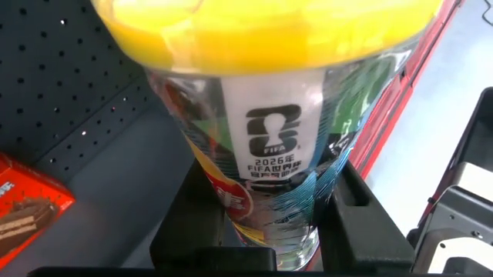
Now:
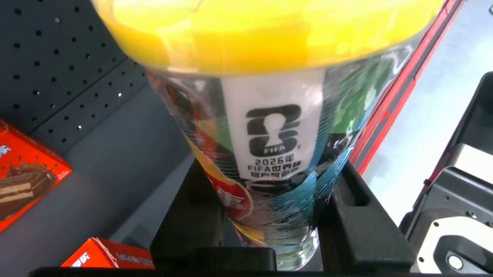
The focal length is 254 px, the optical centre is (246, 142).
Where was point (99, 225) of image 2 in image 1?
[105, 256]
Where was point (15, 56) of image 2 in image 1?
[18, 91]
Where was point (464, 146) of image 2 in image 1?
[467, 164]
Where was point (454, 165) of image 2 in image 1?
[457, 184]
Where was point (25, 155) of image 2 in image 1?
[28, 190]
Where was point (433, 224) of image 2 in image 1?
[439, 245]
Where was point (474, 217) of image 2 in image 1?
[479, 237]
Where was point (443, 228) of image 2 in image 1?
[449, 250]
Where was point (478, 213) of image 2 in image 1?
[484, 233]
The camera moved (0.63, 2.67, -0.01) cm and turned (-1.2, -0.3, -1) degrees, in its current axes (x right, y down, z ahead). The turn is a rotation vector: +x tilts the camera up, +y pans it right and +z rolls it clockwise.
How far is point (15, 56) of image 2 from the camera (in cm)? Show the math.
Match in image 1: (18, 91)
Lens distortion: small
Corrected for the turn = (18, 91) rotated by (1.2, 0.3, 1) degrees = (20, 82)
Shift in y = 82 − 56 = 26 px
Pixels from centre = 82 − 142 = -60 px
Depth = (focal length × move down − pixels from centre × move ahead) / shift = (254 × 2.67 − (-60) × (-0.01)) / 26 = (678.18 − 0.6) / 26 = 677.58 / 26 = 26.1 cm
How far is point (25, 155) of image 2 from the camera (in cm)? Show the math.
Match in image 1: (28, 190)
Lens distortion: small
Corrected for the turn = (28, 190) rotated by (1.2, 0.3, 1) degrees = (30, 181)
Shift in y = 181 − 155 = 26 px
Pixels from centre = 181 − 142 = 39 px
Depth = (focal length × move down − pixels from centre × move ahead) / shift = (254 × 2.67 − 39 × (-0.01)) / 26 = (678.18 − (-0.39)) / 26 = 678.57 / 26 = 26.1 cm
